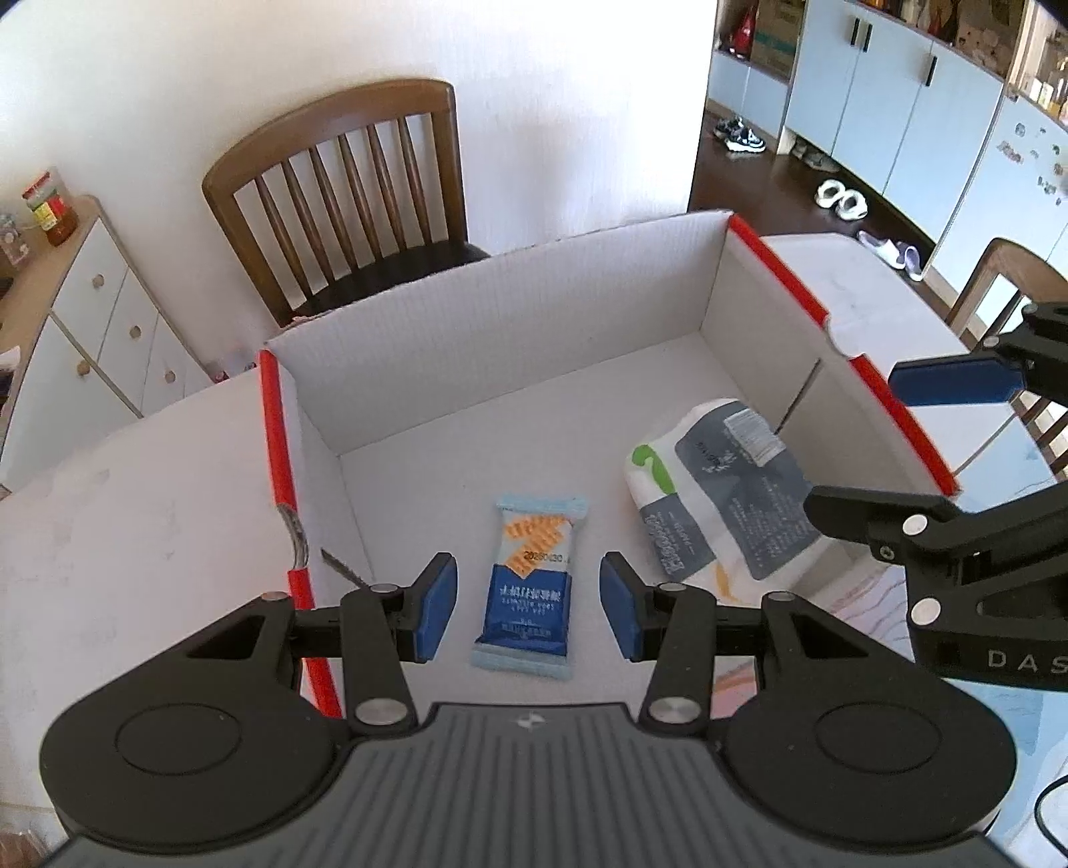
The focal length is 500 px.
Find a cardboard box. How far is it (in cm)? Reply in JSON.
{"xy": [776, 61], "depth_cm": 165.0}
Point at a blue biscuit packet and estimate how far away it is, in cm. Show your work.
Pixel: (528, 601)
Endpoints: (490, 580), (570, 588)
Size in pixels = sqrt((570 - 490)^2 + (588 - 580)^2) = 80 px
Actual size: about 4.1 cm
Depth = focal length * actual size / size in pixels = 500 * 4.1 / 80 = 25.6 cm
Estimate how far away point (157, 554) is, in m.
0.273
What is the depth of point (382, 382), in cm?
27.1
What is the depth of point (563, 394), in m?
0.325
